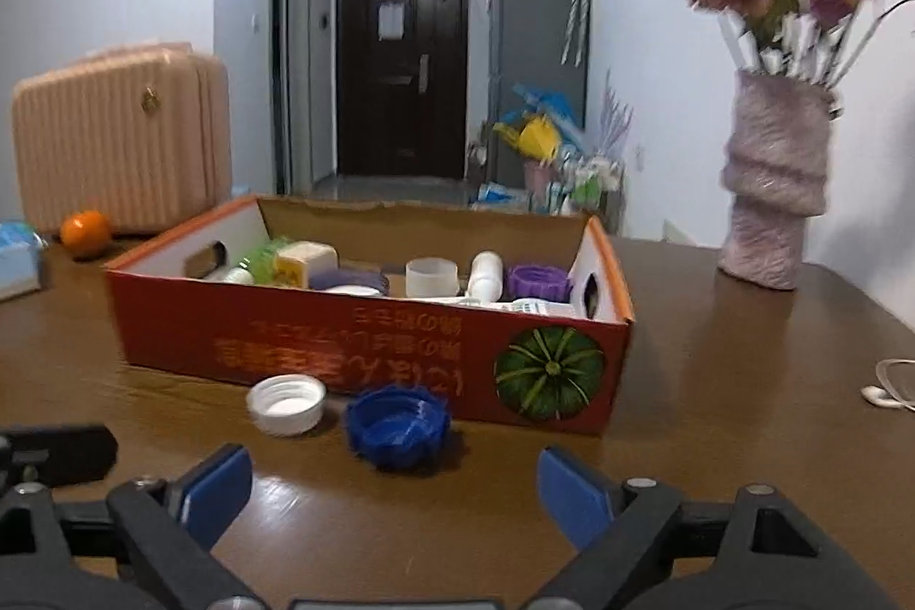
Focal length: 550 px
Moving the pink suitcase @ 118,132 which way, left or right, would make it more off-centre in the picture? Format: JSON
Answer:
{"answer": "left"}
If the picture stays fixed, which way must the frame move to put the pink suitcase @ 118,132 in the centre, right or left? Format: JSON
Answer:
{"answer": "left"}
